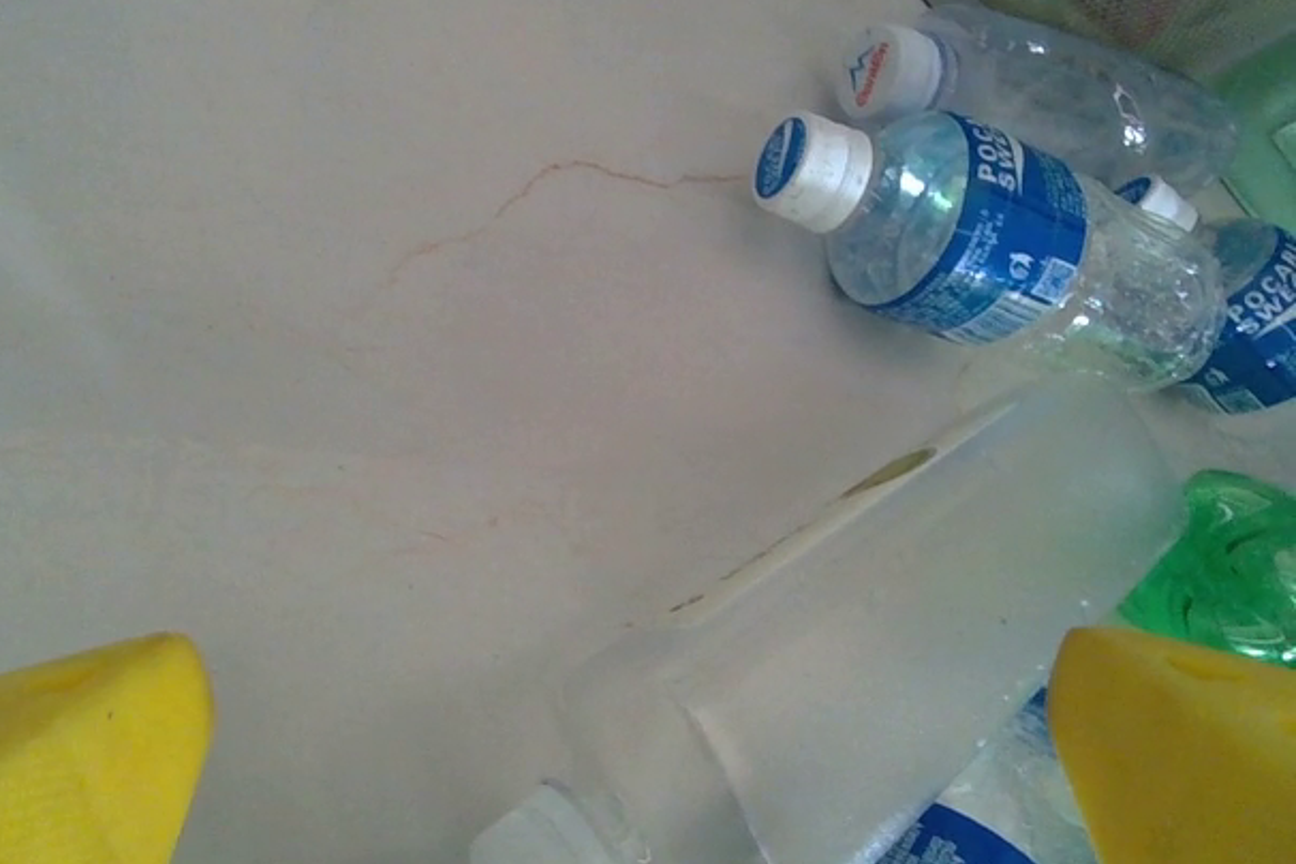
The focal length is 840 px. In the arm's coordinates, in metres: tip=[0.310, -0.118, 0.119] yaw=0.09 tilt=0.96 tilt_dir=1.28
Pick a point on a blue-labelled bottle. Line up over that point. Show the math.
Blue-labelled bottle: at (965, 234)
Spot straight below the gripper: (403, 702)
Offset right in the picture ~ 0.128 m
Offset up in the picture ~ 0.116 m
Picture right, in the arm's axes = (cos(yaw), sin(yaw)) = (cos(0.09), sin(0.09)) = (0.996, 0.090)
Picture up, in the arm's axes = (-sin(yaw), cos(yaw)) = (-0.090, 0.996)
Move = offset right * picture right + offset up * picture up = 0.128 * (0.996, 0.090) + 0.116 * (-0.090, 0.996) = (0.117, 0.127) m
Goal = tip + move = (0.310, -0.118) + (0.117, 0.127) = (0.427, 0.009) m
Distance to move = sqrt(0.117**2 + 0.127**2) = 0.173 m
Already lined up (within 0.02 m)? 0.173 >= 0.02, so no
